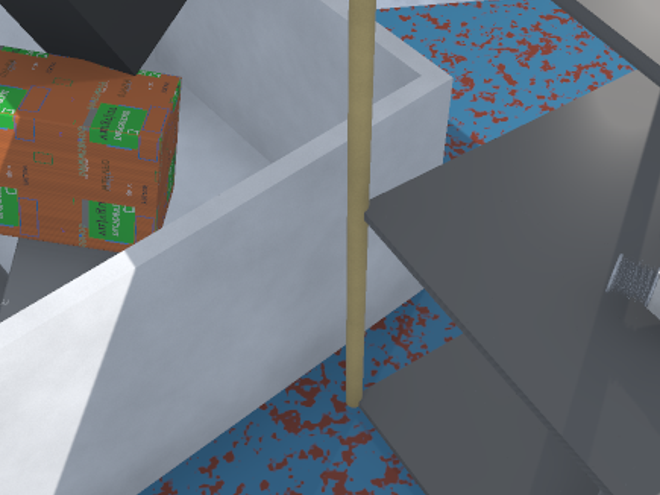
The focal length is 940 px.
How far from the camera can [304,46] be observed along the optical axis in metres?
0.540

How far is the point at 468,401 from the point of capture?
1.753 ft

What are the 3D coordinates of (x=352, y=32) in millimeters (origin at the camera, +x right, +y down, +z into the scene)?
(8, -76, 335)

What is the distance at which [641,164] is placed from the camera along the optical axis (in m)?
0.425

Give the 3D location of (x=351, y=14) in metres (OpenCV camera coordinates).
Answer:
(0.008, -0.081, 0.330)

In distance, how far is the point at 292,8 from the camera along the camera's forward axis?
0.529 metres

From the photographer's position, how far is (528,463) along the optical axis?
509 millimetres

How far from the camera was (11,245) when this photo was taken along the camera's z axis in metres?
0.614

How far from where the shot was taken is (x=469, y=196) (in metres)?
0.414

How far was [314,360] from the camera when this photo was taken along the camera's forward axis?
552mm

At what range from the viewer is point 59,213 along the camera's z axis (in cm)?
49.1

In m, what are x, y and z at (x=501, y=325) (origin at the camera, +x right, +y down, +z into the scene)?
(0.068, 0.031, 0.370)
